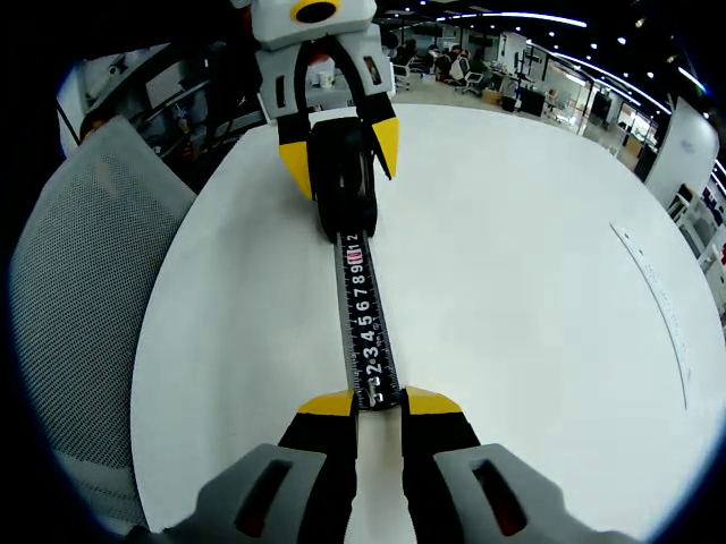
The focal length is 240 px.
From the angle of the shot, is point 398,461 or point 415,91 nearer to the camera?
point 398,461

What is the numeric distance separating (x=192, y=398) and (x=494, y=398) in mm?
201

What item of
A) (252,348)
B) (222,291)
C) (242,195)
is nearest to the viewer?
(252,348)

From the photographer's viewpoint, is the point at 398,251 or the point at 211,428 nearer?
the point at 211,428

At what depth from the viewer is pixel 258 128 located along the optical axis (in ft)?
1.403

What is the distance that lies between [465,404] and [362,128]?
19.1 centimetres

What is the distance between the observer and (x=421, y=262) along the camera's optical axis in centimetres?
17.9

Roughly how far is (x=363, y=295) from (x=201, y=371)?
0.432 ft

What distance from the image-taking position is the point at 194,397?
0.120 m

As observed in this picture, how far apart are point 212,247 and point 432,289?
0.208m

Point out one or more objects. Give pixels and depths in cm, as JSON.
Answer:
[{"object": "case", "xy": [342, 170], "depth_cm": 15.3}]

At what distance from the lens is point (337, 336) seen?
0.148 meters

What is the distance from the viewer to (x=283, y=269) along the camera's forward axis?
181 millimetres

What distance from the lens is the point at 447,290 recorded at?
0.164m

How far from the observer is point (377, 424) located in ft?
0.378

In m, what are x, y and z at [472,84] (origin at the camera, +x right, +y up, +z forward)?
(1.949, 3.752, 3.212)

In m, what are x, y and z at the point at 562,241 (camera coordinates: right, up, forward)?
(0.197, 0.038, 0.190)

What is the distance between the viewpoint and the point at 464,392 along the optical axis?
0.123 meters
